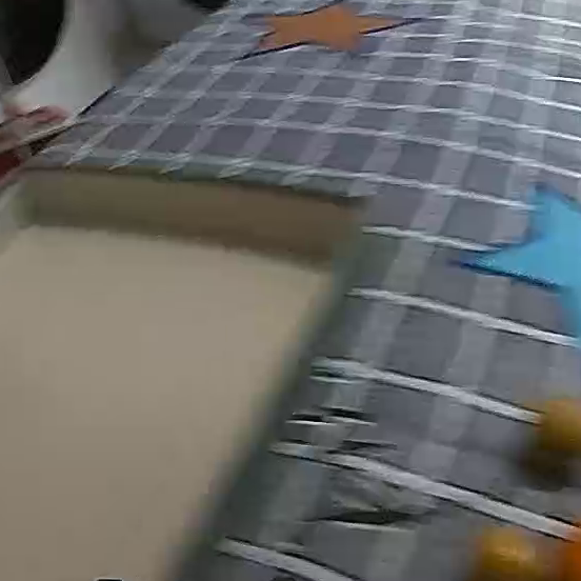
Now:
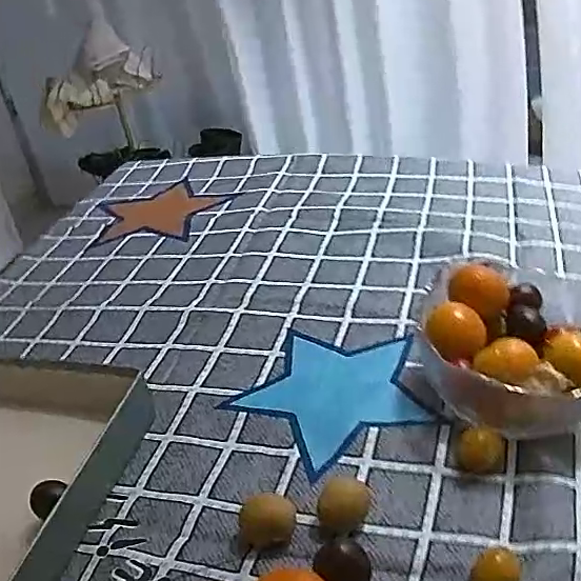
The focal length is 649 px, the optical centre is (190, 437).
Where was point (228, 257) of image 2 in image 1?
[422, 83]
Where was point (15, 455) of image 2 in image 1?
[166, 298]
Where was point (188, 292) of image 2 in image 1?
[380, 116]
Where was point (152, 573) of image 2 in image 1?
[412, 499]
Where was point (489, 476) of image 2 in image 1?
out of view
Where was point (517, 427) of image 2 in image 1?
out of view
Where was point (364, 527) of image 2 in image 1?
out of view
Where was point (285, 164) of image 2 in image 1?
out of view
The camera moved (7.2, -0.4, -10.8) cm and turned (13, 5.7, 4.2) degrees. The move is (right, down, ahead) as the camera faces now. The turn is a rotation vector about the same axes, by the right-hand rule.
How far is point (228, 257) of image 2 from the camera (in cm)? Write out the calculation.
In image 1: (422, 83)
Lens distortion: too large to triangulate
Depth: about 52.7 cm
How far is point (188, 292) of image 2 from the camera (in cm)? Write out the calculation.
In image 1: (380, 116)
Lens distortion: too large to triangulate
Depth: about 49.8 cm
